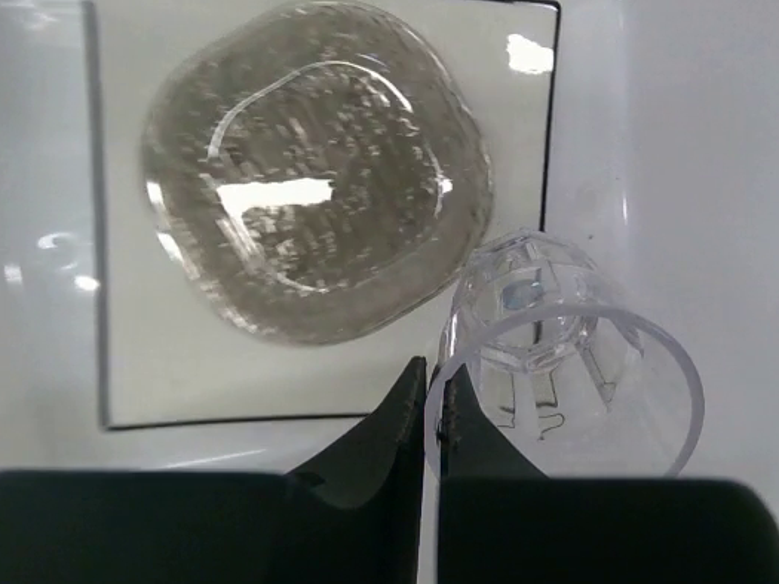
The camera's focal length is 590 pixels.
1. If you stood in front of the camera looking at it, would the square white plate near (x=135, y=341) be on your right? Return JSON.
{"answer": "yes"}
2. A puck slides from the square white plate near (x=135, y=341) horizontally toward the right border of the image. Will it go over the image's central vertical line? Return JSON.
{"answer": "yes"}
